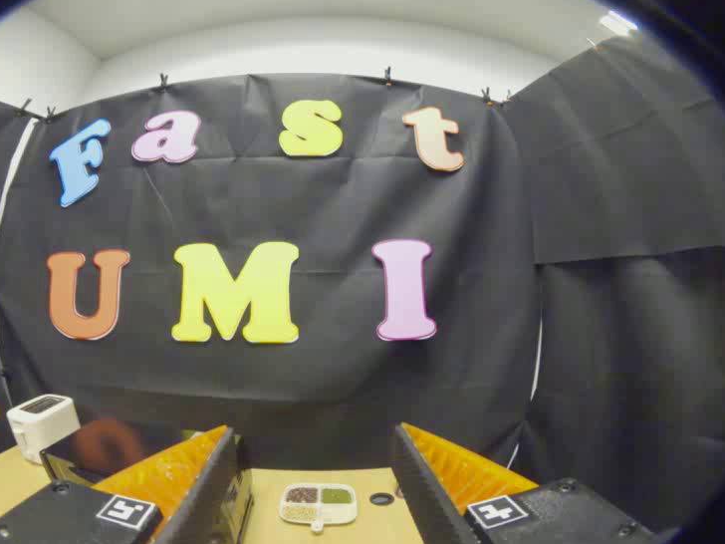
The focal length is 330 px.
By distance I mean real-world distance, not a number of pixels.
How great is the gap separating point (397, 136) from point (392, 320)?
66.4cm

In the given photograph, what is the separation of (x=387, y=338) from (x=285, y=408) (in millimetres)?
343

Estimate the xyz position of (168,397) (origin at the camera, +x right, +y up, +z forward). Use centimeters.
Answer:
(-51.1, -37.4, 67.2)

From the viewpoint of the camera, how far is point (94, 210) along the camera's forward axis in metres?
0.683

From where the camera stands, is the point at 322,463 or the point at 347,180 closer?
the point at 322,463

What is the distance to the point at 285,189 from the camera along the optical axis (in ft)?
2.826

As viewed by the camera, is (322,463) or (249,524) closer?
(249,524)

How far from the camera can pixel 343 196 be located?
88.6 cm

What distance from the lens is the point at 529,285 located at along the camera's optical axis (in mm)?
874

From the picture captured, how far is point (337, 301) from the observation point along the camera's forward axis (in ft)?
2.680

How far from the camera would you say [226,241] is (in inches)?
31.73

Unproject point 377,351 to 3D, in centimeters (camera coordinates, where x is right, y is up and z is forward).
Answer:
(4.4, -23.1, 80.1)

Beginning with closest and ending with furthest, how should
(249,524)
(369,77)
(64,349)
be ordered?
1. (249,524)
2. (64,349)
3. (369,77)

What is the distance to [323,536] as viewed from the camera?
384 mm

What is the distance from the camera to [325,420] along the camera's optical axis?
74.8cm

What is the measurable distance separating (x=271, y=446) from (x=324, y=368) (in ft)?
0.973

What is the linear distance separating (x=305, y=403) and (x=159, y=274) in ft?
1.839

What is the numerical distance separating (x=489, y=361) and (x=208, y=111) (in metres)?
1.266

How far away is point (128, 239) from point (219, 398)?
567mm

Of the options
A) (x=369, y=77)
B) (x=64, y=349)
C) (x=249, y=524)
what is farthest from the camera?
(x=369, y=77)

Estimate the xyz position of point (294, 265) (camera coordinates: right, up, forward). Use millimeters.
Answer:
(-178, 21, 823)

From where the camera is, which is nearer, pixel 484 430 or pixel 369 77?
pixel 484 430

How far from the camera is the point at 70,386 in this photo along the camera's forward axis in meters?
0.585
